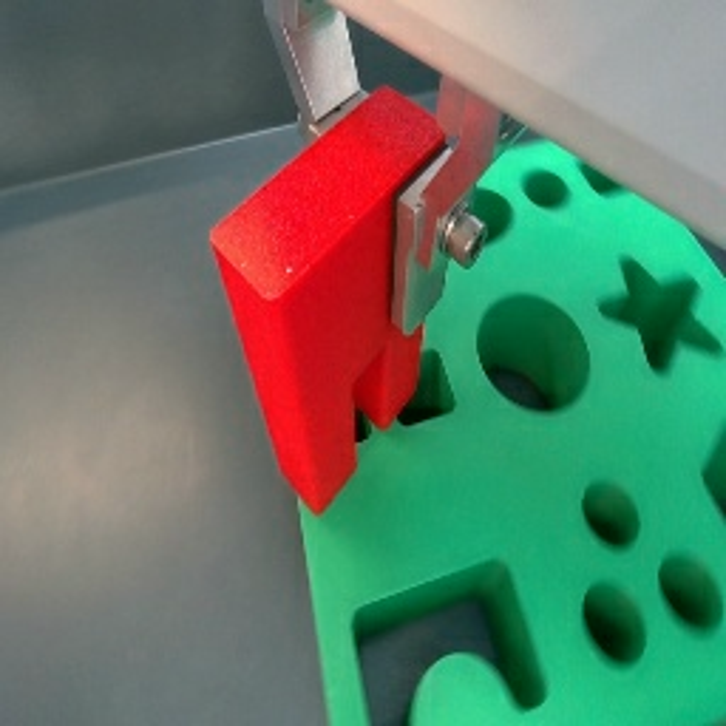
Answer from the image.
Input: Does point (560, 477) lie beyond 20 inches of the camera?
1. No
2. Yes
Output: 1. No
Input: What's the depth to point (35, 426)?
1. 10.1 inches
2. 21.0 inches
3. 43.8 inches
4. 4.9 inches
Output: 1. 10.1 inches
Input: Distance from point (146, 330) to point (486, 392)?
1. 8.4 inches
2. 15.6 inches
Output: 1. 8.4 inches
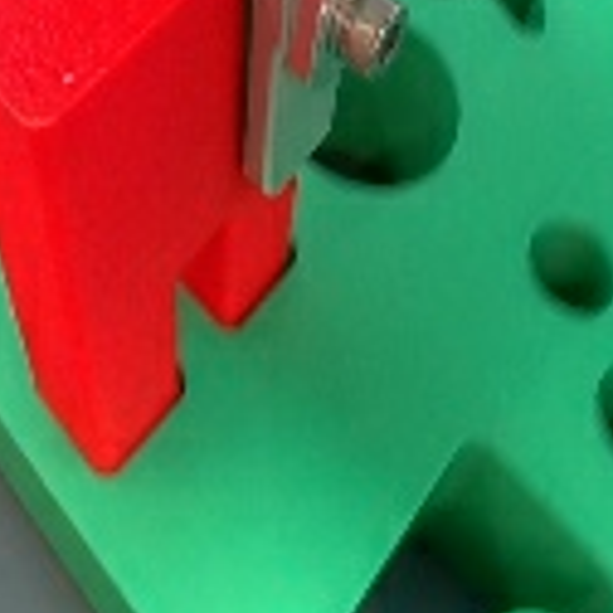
Input: Does point (557, 454) lie beyond 20 inches of the camera?
1. Yes
2. No
Output: 2. No
Input: What's the depth to point (270, 464)?
1. 6.7 inches
2. 14.2 inches
Output: 1. 6.7 inches
Input: Distance from point (270, 464) to point (26, 99)?
1. 0.8 inches
2. 3.6 inches
3. 1.3 inches
4. 2.2 inches
Output: 2. 3.6 inches
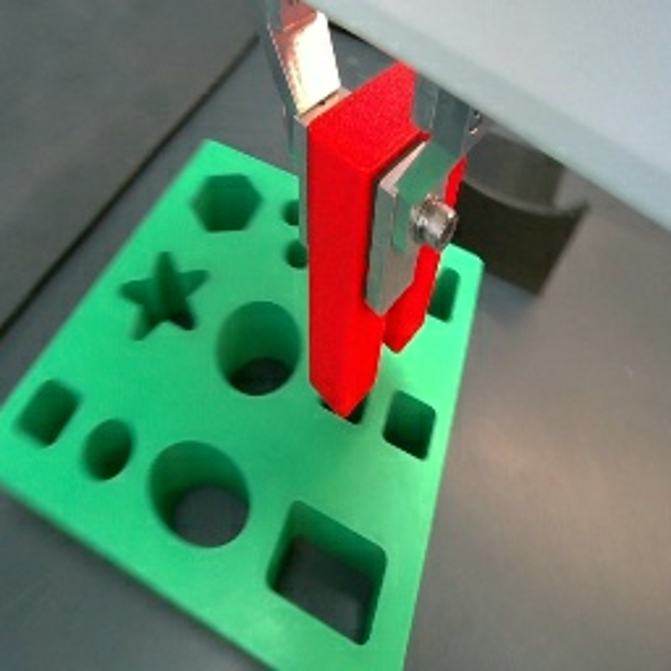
Input: Does point (166, 279) lie beyond 20 inches of the camera?
1. No
2. Yes
Output: 1. No
Input: What's the depth to point (200, 512)?
1. 6.3 inches
2. 9.9 inches
3. 24.6 inches
4. 15.6 inches
Output: 2. 9.9 inches
Input: Distance from point (200, 512) to point (326, 470)?
1. 13.8 inches
2. 1.8 inches
3. 6.9 inches
4. 3.5 inches
Output: 4. 3.5 inches
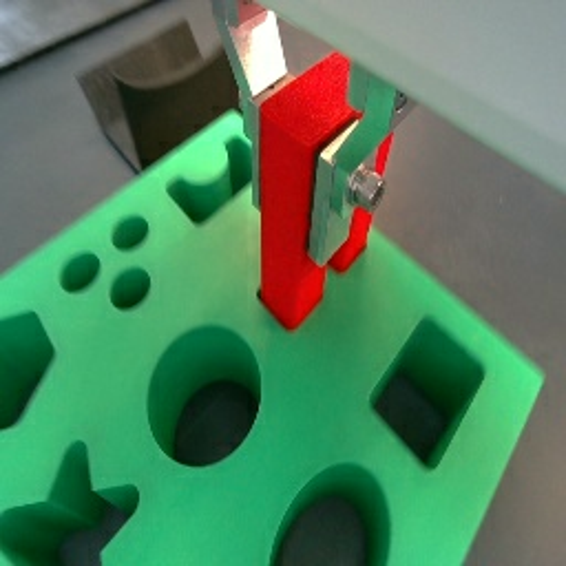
Input: Does point (432, 491) lie beyond 3 inches of the camera?
1. Yes
2. No
Output: 1. Yes
Input: What's the depth to point (390, 40)?
1. 2.9 inches
2. 1.7 inches
Output: 1. 2.9 inches
Input: Distance from point (160, 224) to point (151, 211)?
Output: 0.4 inches
